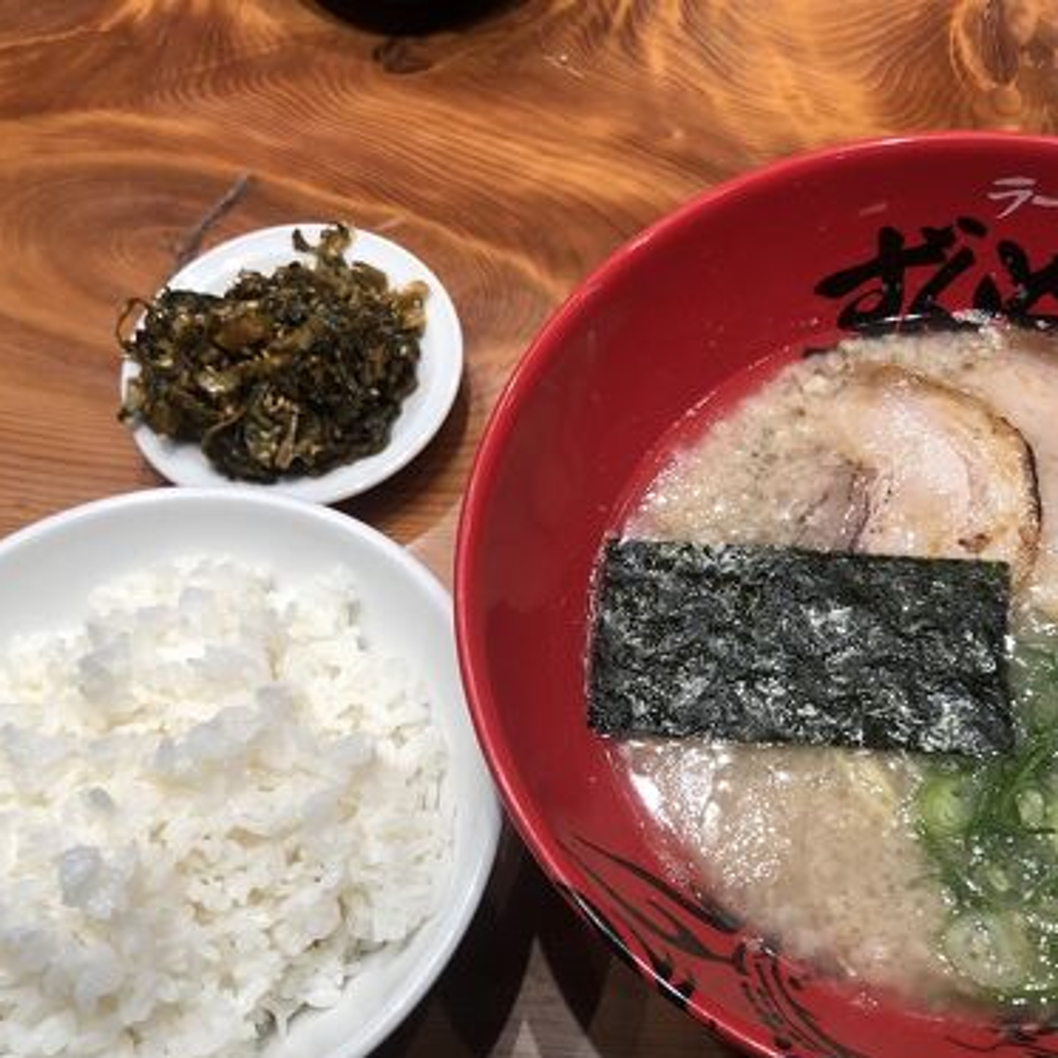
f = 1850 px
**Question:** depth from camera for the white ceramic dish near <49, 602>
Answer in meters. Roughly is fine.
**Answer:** roughly 0.38 m

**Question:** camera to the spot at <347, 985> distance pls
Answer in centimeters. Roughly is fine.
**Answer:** roughly 34 cm

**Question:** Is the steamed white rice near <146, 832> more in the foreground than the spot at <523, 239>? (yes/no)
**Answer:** yes

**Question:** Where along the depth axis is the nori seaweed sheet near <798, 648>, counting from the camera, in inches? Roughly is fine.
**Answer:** roughly 14 in

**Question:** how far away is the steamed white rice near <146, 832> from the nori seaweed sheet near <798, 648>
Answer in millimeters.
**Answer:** roughly 125 mm

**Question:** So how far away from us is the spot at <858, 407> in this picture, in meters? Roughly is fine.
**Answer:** roughly 0.38 m

